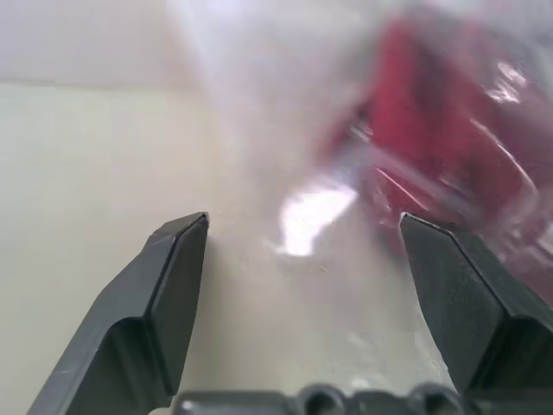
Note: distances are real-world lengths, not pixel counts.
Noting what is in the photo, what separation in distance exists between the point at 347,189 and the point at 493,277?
57 mm

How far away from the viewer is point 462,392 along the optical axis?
0.211ft

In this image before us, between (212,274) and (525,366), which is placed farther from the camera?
(212,274)

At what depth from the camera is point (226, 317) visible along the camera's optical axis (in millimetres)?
95

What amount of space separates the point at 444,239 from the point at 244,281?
56 mm

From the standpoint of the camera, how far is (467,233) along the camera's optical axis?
3.01 inches

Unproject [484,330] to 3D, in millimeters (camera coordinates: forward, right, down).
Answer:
(63, 39, 23)

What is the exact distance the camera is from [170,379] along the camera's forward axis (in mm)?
68

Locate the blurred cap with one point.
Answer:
[441, 146]

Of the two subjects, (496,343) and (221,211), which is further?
(221,211)

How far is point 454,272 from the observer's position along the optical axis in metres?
0.073

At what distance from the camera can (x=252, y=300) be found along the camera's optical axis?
0.100 metres

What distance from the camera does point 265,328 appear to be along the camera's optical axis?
0.319ft

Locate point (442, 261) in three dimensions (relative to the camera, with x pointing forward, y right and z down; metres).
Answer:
(0.077, 0.038, 0.012)

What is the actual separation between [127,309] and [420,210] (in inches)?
3.56

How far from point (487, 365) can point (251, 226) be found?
7.1cm

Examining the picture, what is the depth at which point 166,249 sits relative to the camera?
7.3 centimetres
